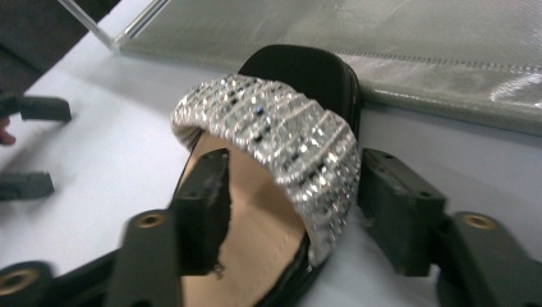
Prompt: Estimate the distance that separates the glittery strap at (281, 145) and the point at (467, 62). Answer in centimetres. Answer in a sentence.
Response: They're about 10.0 cm apart.

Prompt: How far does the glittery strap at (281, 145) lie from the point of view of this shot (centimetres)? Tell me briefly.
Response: Around 8.6 cm.

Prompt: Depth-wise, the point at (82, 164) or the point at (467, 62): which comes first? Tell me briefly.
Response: The point at (467, 62), it seems.

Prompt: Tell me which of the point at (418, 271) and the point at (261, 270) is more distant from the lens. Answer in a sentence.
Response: The point at (261, 270) is the more distant one.

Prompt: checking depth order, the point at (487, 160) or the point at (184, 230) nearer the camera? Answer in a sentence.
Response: That's the point at (184, 230).

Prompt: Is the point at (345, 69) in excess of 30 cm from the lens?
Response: no

